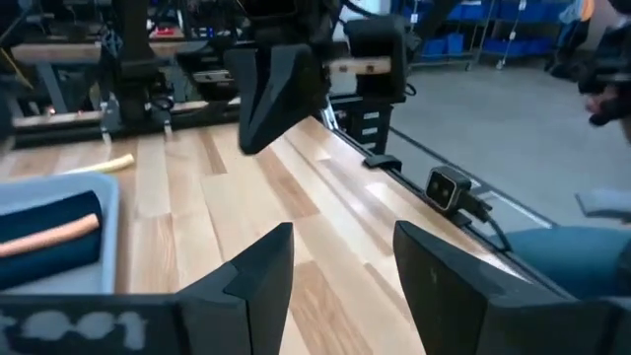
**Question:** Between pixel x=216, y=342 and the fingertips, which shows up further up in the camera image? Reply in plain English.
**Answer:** In the camera image, the fingertips appear further up.

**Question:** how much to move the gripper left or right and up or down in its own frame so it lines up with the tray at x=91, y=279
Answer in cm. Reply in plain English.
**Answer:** To center the tray at x=91, y=279 on the tool axis, the gripper moves 23.0 centimeters to the left and 13.8 centimeters down.

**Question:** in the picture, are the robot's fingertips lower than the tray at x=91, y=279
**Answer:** No.

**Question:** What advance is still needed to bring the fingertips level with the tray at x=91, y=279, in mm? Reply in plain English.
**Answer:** The forward offset of the tray at x=91, y=279 from the gripper's fingertips along the tool axis is 158 millimeters.

